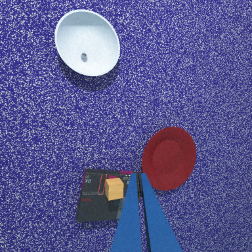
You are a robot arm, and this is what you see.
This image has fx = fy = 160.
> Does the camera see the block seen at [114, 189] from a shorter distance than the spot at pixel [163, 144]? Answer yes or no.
Yes.
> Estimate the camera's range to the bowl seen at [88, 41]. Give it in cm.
28.7
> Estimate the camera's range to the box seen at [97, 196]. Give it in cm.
29.3
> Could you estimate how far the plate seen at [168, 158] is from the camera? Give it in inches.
14.5
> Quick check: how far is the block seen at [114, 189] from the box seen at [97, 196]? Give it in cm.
4.3
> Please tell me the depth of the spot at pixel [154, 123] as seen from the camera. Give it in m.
0.350
